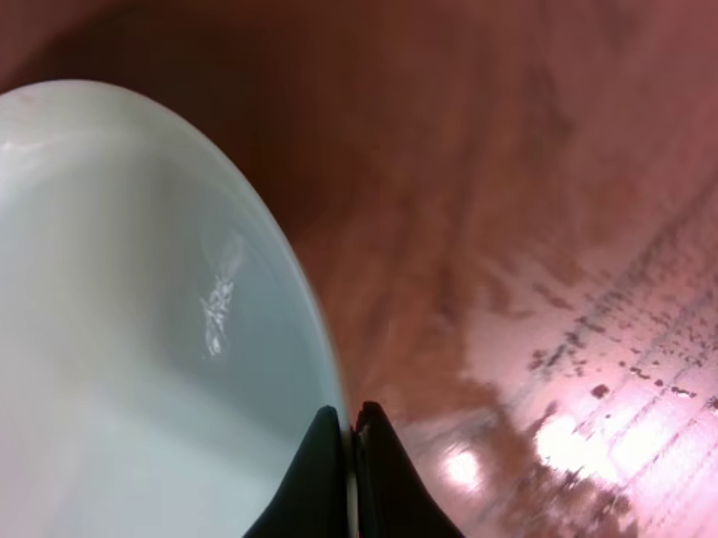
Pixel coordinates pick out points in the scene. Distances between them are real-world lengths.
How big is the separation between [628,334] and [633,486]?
0.060m

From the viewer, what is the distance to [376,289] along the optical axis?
0.190 m

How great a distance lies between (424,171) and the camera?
0.181 m

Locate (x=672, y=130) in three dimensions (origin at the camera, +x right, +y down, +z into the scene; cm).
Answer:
(10.8, -4.8, 17.0)

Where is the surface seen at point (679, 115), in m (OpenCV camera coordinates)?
(0.110, -0.052, 0.169)

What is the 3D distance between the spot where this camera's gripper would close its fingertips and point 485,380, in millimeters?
110

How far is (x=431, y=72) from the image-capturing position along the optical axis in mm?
176

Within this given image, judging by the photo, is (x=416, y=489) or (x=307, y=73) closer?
(x=416, y=489)

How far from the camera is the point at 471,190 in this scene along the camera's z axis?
18.0cm

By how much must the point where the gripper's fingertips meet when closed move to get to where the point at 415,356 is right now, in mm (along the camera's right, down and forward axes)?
(26, 0, 98)

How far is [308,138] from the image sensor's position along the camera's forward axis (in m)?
0.185

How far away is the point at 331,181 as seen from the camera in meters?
0.186

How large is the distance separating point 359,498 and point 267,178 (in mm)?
144

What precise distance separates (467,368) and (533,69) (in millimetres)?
112

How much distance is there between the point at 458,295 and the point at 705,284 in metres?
0.086

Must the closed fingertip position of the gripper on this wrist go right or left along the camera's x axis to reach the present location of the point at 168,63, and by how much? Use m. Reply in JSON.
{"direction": "left", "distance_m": 0.071}

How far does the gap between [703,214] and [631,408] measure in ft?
0.244

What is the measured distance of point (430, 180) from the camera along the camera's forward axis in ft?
0.596

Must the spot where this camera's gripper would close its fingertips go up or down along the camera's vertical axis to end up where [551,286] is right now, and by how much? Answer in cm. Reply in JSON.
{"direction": "up", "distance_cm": 2.8}

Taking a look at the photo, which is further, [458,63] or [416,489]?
[458,63]

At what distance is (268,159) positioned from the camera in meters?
0.187

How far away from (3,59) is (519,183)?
0.216 meters

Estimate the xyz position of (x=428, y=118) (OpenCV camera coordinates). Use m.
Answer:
(0.025, -0.055, 0.179)

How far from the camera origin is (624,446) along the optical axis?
18.8cm
